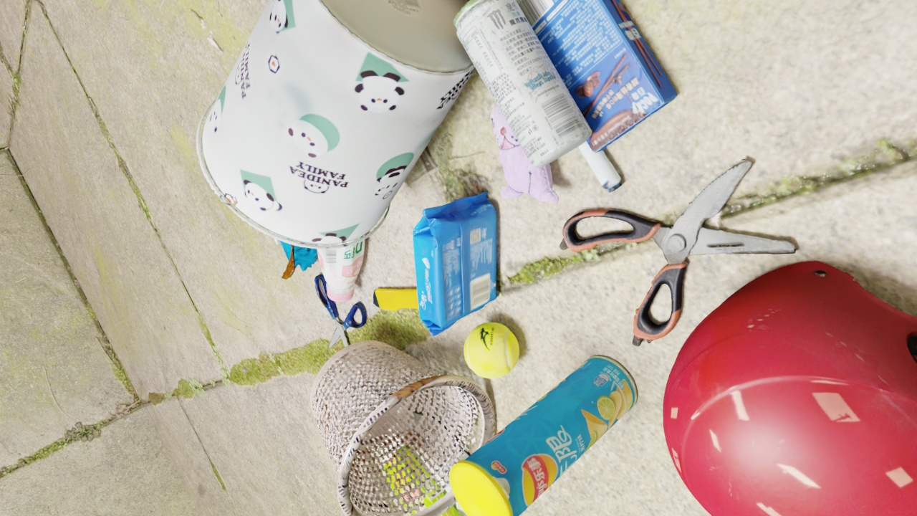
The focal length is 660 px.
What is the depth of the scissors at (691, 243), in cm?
58.7
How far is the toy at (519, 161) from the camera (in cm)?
64.1
